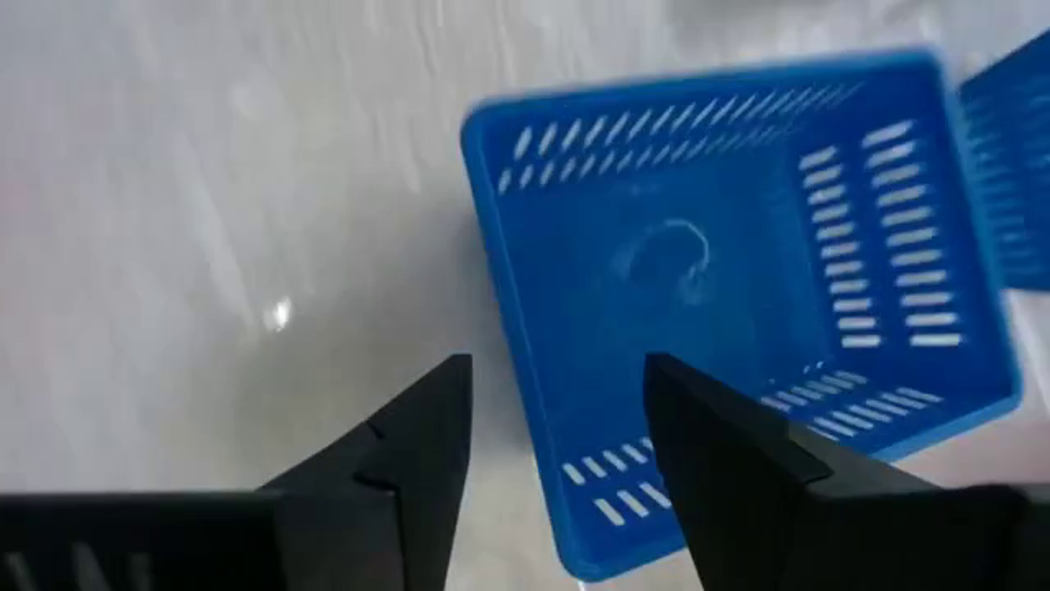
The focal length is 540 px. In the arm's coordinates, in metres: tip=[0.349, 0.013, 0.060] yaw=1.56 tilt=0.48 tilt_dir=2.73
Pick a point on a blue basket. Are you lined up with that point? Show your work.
Blue basket: at (1008, 91)
Where the gripper would land: (511, 369)
Gap right in the picture: about 0.184 m
Gap up in the picture: about 0.103 m
Picture right, in the arm's axes = (cos(yaw), sin(yaw)) = (cos(1.56), sin(1.56)) = (0.011, 1.000)
Picture up, in the arm's axes = (-sin(yaw), cos(yaw)) = (-1.000, 0.011)
Move = gap right * picture right + gap up * picture up = 0.184 * (0.011, 1.000) + 0.103 * (-1.000, 0.011) = (-0.101, 0.185) m
Goal = tip + move = (0.349, 0.013) + (-0.101, 0.185) = (0.248, 0.198) m
Distance to move = sqrt((-0.101)^2 + 0.185^2) = 0.211 m
Lined up (within 0.02 m)? 0.211 >= 0.02, so no
